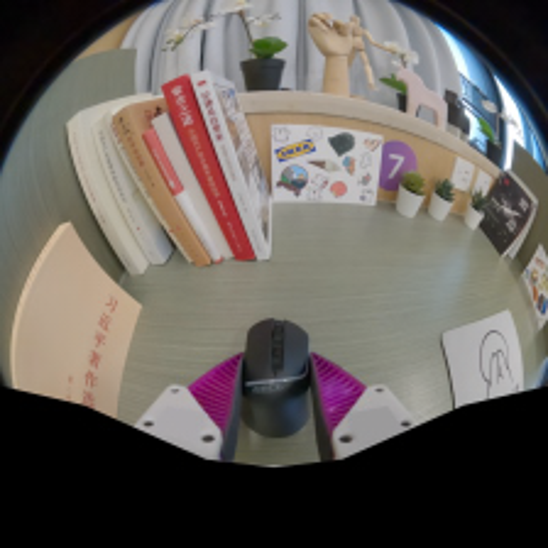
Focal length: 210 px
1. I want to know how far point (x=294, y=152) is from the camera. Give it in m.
Approximately 0.322 m.
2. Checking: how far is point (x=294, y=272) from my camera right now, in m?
0.267 m or so.
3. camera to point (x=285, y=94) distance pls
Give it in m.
Looks like 0.250 m.
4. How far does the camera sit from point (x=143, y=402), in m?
Close to 0.155 m.
